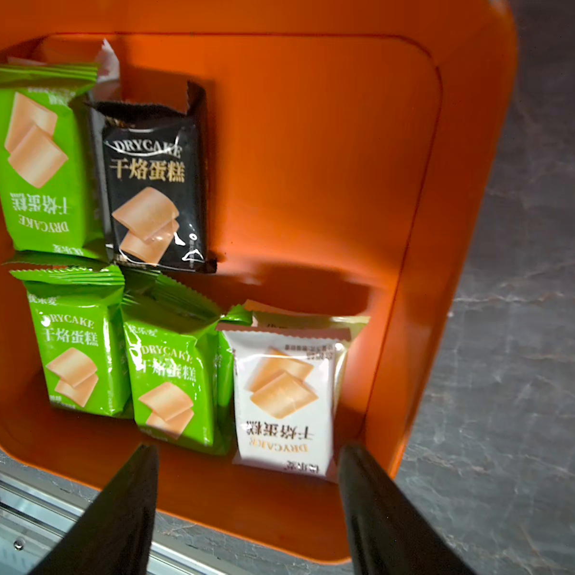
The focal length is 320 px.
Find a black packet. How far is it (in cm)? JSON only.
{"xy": [146, 136], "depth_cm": 13.2}
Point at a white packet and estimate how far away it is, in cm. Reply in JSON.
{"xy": [284, 360], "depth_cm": 13.8}
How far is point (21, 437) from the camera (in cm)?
16.9
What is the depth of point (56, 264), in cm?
15.0
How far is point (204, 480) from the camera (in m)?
0.160
